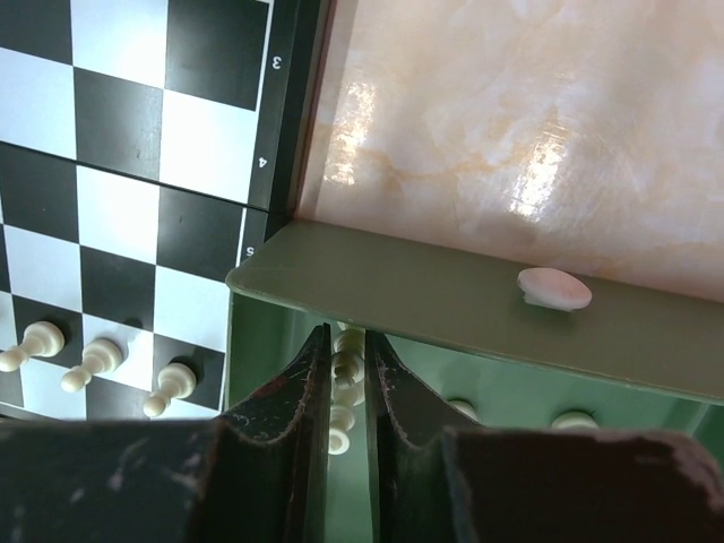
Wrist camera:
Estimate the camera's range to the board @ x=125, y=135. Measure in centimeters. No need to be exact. 15 centimeters
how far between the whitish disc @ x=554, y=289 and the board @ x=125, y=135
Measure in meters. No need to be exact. 0.15 meters
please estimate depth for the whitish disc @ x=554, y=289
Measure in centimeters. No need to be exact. 13 centimeters
